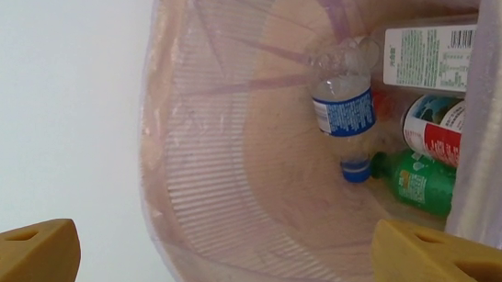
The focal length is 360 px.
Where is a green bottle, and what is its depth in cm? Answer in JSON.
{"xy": [421, 182], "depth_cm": 34.7}
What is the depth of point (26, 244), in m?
0.076
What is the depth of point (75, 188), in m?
0.540
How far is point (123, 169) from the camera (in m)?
0.569
